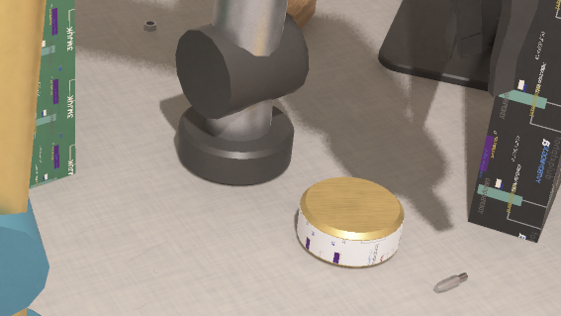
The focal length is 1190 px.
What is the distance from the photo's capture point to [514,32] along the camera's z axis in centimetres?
74.0

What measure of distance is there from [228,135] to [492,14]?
1.234 feet

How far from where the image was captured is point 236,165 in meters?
1.02

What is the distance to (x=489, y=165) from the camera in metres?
0.99

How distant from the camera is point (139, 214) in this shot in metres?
0.99

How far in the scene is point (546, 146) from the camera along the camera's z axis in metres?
0.96

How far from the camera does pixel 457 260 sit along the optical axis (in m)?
0.98

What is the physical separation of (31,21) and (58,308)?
0.988 feet

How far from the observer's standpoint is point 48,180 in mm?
1012

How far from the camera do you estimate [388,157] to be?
3.597 feet

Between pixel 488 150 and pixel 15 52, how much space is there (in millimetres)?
460

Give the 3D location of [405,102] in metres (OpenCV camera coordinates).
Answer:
(0.123, -0.055, 1.182)

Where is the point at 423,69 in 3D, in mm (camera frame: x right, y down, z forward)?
(147, -90, 1222)

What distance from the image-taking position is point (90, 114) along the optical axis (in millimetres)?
1111

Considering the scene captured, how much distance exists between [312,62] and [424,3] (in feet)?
0.63

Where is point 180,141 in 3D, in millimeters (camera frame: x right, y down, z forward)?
(-88, -15, 1046)
